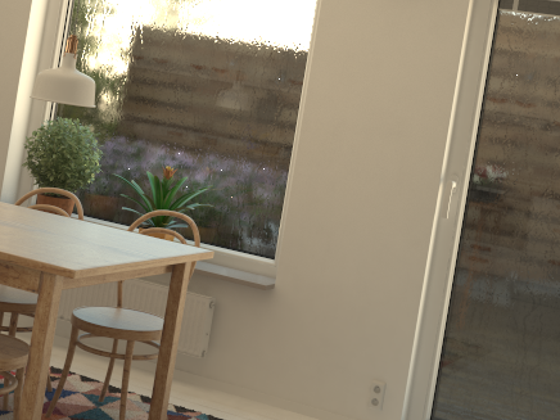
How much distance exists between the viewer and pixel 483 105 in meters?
4.83

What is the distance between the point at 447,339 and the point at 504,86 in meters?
1.11

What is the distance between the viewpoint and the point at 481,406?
488 cm

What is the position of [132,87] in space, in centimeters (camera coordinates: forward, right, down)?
(561, -73, -60)

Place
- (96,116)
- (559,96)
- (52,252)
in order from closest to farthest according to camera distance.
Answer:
1. (52,252)
2. (559,96)
3. (96,116)

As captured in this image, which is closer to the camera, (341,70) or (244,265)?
(341,70)

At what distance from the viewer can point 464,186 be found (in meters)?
4.85

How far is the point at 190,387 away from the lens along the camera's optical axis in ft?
17.2

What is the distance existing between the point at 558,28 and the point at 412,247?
110cm

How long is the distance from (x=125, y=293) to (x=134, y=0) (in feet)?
4.73

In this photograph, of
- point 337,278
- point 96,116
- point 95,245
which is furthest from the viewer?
point 96,116

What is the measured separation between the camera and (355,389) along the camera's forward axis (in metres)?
4.99

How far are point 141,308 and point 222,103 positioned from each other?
3.37 feet

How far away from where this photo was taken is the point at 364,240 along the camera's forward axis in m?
4.95

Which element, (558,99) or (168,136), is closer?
(558,99)

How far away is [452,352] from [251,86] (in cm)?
153

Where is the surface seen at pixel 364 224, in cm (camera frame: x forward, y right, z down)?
(495, 36, 6)

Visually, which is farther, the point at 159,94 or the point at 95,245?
the point at 159,94

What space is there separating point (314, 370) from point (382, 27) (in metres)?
1.53

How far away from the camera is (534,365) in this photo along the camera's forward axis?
4781 millimetres

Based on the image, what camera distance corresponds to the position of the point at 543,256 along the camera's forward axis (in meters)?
4.75

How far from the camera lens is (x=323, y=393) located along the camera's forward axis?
5.05 meters

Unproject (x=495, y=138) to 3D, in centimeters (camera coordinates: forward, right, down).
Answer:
(481, 91, -31)
